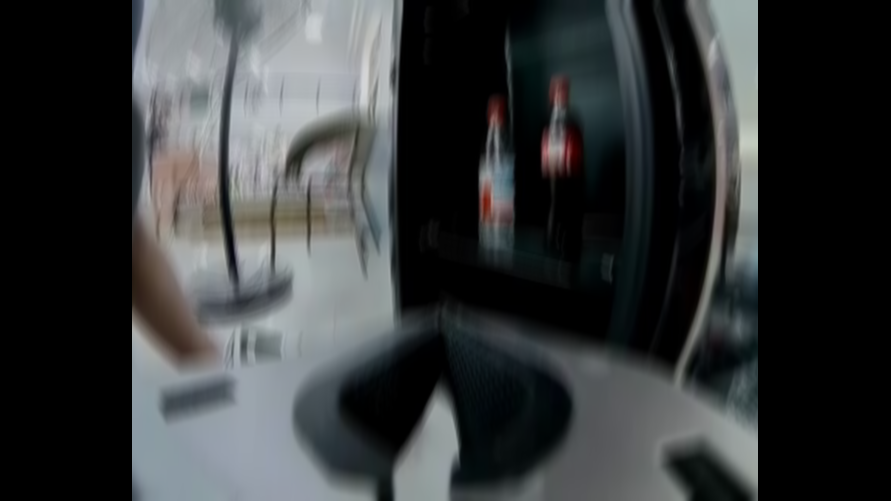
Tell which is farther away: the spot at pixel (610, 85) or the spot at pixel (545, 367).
The spot at pixel (610, 85)
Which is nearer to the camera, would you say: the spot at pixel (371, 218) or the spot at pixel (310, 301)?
The spot at pixel (310, 301)
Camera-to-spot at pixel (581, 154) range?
Around 28 centimeters
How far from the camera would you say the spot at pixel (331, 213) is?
Around 198 centimeters
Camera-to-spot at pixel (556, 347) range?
Around 8 centimeters
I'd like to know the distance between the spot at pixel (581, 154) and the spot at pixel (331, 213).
Around 211 centimeters
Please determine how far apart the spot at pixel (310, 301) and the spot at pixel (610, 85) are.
Around 98 centimeters
